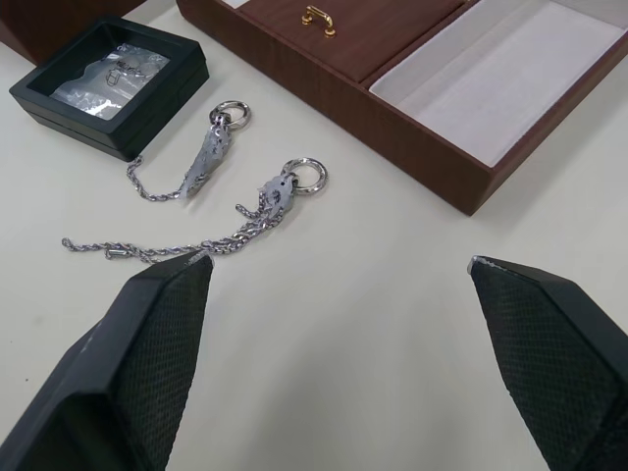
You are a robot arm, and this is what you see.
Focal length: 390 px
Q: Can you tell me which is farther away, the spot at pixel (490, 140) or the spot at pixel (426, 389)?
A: My answer is the spot at pixel (490, 140).
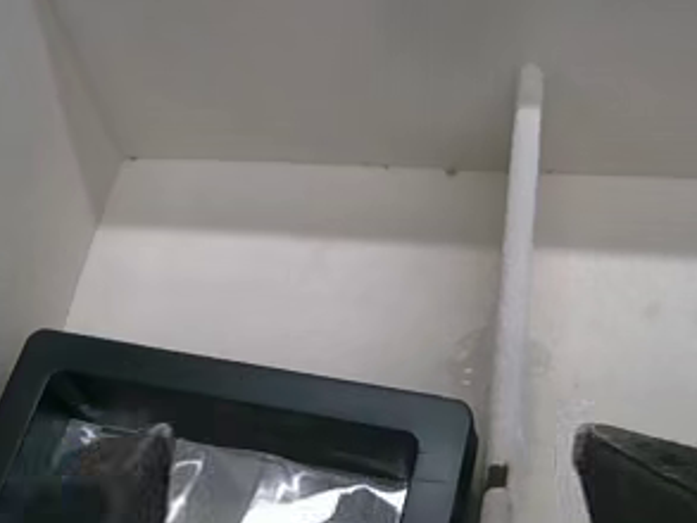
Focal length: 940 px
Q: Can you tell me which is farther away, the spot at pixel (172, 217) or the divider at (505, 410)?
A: My answer is the spot at pixel (172, 217).
